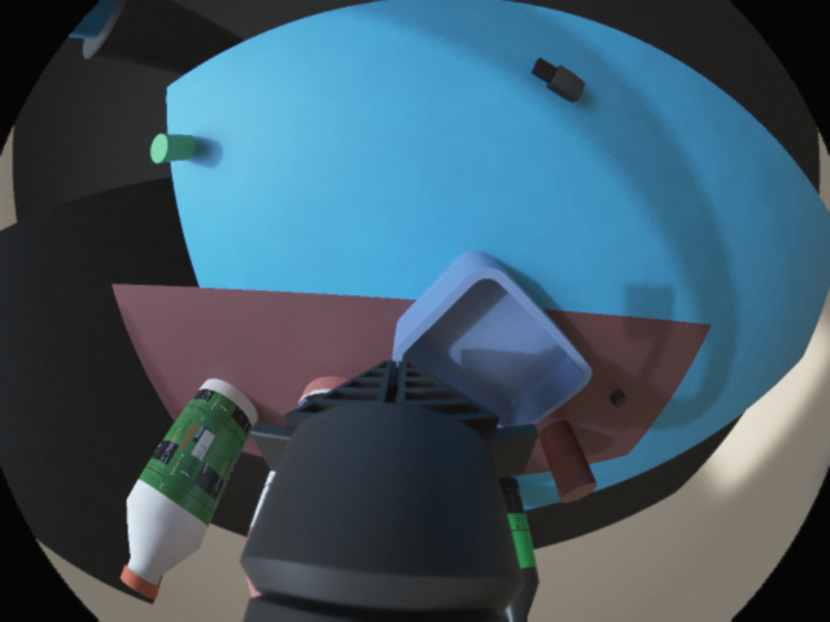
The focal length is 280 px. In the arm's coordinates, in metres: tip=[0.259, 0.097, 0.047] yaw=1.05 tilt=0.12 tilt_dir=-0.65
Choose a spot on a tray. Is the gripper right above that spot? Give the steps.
Tray: at (490, 342)
Going straight down, the gripper lands at: (399, 352)
Gap right in the picture ≈ 0.060 m
Gap up in the picture ≈ -0.015 m (as if seen from straight overhead; perspective puts the point's pixel above the landing spot)
Picture right, in the arm's axes = (cos(yaw), sin(yaw)) = (cos(1.05), sin(1.05)) = (0.498, 0.867)
Picture up, in the arm's axes = (-sin(yaw), cos(yaw)) = (-0.867, 0.498)
Move = gap right × picture right + gap up × picture up = 0.060 × (0.498, 0.867) + (-0.015) × (-0.867, 0.498) = (0.043, 0.045) m
New position = tip + move = (0.259, 0.097) + (0.043, 0.045) = (0.302, 0.142) m
Length of the move = √(0.043² + 0.045²) = 0.062 m
Lined up (within 0.02 m)? 0.062 ≥ 0.02, so no
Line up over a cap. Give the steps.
Cap: at (617, 398)
Going straight down, the gripper lands at: (399, 352)
Gap right in the picture ≈ 0.205 m
Gap up in the picture ≈ -0.085 m
Picture right, in the arm's axes = (cos(yaw), sin(yaw)) = (cos(1.05), sin(1.05)) = (0.498, 0.867)
Picture up, in the arm's axes = (-sin(yaw), cos(yaw)) = (-0.867, 0.498)
Move = gap right × picture right + gap up × picture up = 0.205 × (0.498, 0.867) + (-0.085) × (-0.867, 0.498) = (0.176, 0.135) m
New position = tip + move = (0.259, 0.097) + (0.176, 0.135) = (0.435, 0.232) m
Length of the move = √(0.176² + 0.135²) = 0.222 m
Lined up to begin with (within 0.02 m)? 0.222 ≥ 0.02, so no
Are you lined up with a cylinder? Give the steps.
Cylinder: at (567, 461)
Going straight down, the gripper lands at: (399, 352)
Gap right in the picture ≈ 0.141 m
Gap up in the picture ≈ -0.119 m
Picture right, in the arm's axes = (cos(yaw), sin(yaw)) = (cos(1.05), sin(1.05)) = (0.498, 0.867)
Picture up, in the arm's axes = (-sin(yaw), cos(yaw)) = (-0.867, 0.498)
Move = gap right × picture right + gap up × picture up = 0.141 × (0.498, 0.867) + (-0.119) × (-0.867, 0.498) = (0.173, 0.063) m
New position = tip + move = (0.259, 0.097) + (0.173, 0.063) = (0.432, 0.160) m
Length of the move = √(0.173² + 0.063²) = 0.184 m
Lined up (within 0.02 m)? 0.184 ≥ 0.02, so no
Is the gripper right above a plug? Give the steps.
Plug: at (559, 79)
Going straight down, the gripper lands at: (399, 352)
Gap right in the picture ≈ 0.091 m
Gap up in the picture ≈ 0.156 m
Picture right, in the arm's axes = (cos(yaw), sin(yaw)) = (cos(1.05), sin(1.05)) = (0.498, 0.867)
Picture up, in the arm's axes = (-sin(yaw), cos(yaw)) = (-0.867, 0.498)
Move = gap right × picture right + gap up × picture up = 0.091 × (0.498, 0.867) + 0.156 × (-0.867, 0.498) = (-0.090, 0.157) m
New position = tip + move = (0.259, 0.097) + (-0.090, 0.157) = (0.169, 0.254) m
Length of the move = √((-0.090)² + 0.157²) = 0.181 m
Lined up (within 0.02 m)? 0.181 ≥ 0.02, so no
